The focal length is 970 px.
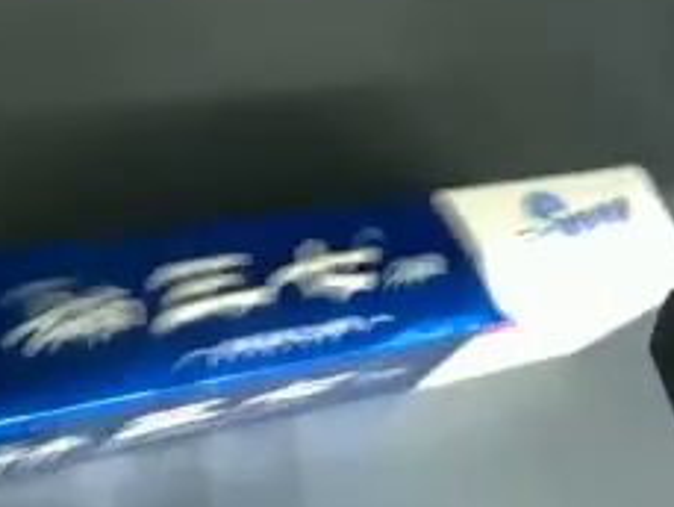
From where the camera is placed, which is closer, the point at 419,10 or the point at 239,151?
the point at 239,151

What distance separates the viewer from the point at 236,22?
35.1cm

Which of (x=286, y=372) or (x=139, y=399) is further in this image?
(x=286, y=372)

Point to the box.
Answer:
(219, 331)

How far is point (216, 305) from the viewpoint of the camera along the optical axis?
221mm

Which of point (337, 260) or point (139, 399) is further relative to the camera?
point (337, 260)

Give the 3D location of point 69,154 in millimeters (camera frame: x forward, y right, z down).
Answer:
(296, -83, -30)

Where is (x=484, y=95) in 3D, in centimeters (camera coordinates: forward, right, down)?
(37.9, 5.4, -5.8)

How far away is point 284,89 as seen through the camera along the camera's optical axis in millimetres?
342

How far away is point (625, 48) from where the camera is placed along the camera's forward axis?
42.5cm

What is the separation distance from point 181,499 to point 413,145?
0.157 metres

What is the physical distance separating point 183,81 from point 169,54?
0.039 ft

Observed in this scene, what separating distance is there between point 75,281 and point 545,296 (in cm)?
12.8

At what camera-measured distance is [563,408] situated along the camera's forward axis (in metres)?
0.318

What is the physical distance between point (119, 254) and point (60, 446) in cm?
4.8

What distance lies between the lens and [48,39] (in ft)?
1.040

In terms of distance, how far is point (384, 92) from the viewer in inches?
14.14

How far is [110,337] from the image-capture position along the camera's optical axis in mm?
207
